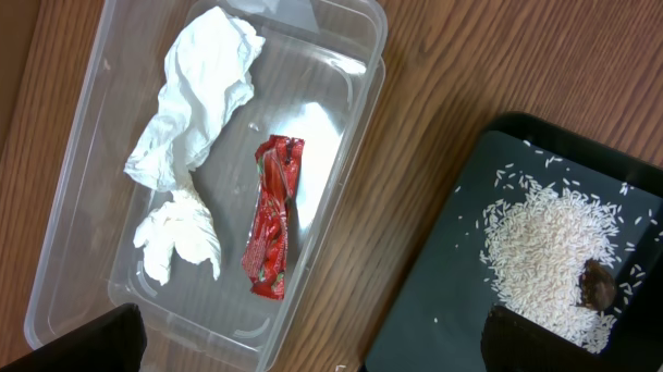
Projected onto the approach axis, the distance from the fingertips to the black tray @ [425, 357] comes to 0.159 m.
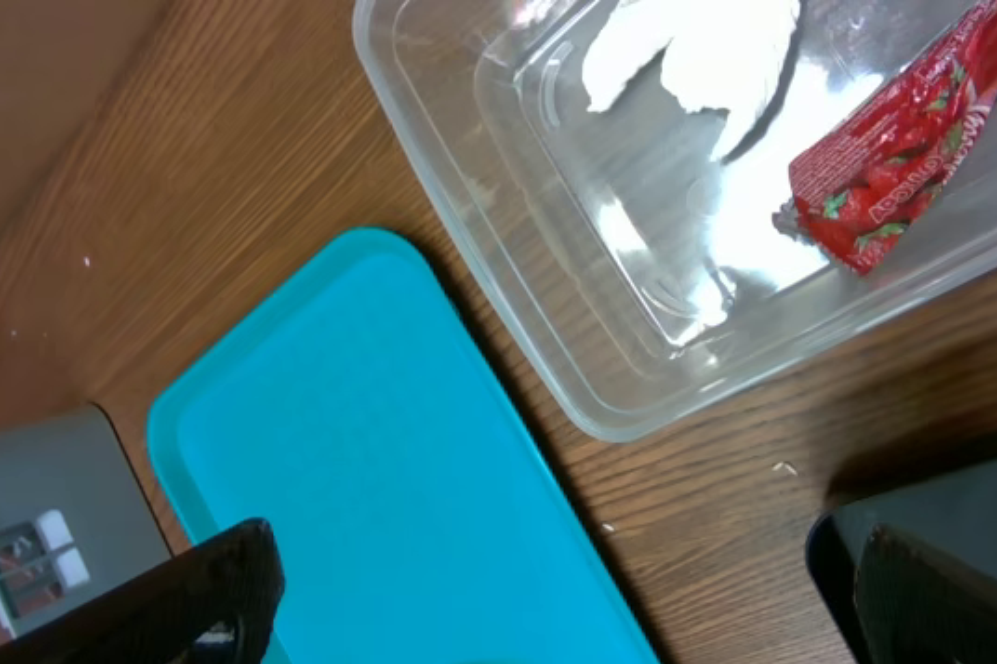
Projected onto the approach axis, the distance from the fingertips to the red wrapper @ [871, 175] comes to 0.149 m.
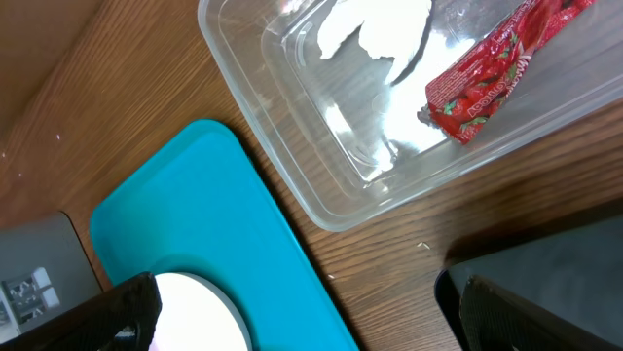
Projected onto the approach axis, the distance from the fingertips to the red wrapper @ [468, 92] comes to 0.149 m.
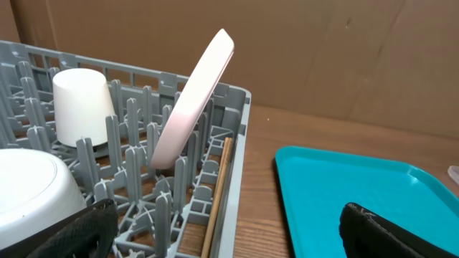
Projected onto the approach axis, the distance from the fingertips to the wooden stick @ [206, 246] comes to 0.082 m.
